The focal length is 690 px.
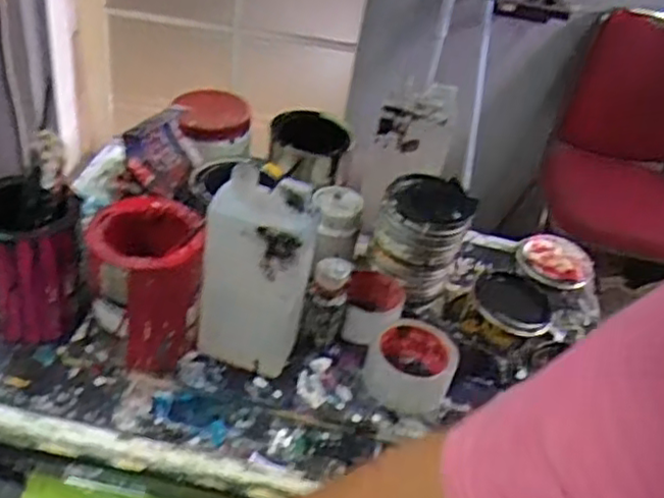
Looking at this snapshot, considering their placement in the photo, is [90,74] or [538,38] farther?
[90,74]

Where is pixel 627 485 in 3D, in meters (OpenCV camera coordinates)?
(0.113, 0.090, 0.262)

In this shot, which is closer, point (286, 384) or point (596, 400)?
point (596, 400)

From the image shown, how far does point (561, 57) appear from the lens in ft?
7.00

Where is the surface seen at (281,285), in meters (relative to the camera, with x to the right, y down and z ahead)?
(-0.048, 0.035, 0.654)

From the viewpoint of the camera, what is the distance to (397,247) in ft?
2.61

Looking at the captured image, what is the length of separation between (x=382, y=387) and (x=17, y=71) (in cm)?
174.7

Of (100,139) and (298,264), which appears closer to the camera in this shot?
(298,264)

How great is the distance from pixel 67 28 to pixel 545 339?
1.86 metres

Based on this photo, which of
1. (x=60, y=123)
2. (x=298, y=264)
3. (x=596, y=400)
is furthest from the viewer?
(x=60, y=123)

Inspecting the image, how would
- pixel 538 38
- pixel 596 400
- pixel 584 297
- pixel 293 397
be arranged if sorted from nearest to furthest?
pixel 596 400 < pixel 293 397 < pixel 584 297 < pixel 538 38

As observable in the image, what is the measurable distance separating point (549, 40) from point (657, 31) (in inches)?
14.49

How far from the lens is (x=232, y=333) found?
704mm

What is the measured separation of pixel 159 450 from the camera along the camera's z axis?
603 mm

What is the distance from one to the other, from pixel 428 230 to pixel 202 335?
0.906 feet

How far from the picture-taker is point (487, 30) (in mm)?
2064

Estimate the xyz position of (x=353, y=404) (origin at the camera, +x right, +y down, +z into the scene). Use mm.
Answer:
(22, 163, 717)

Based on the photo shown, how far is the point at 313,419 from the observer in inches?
27.72

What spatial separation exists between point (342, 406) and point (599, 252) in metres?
1.59

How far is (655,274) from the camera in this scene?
2.21 meters

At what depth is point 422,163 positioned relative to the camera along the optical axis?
0.88m

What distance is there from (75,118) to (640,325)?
232.3cm

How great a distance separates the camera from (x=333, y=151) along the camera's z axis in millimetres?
832
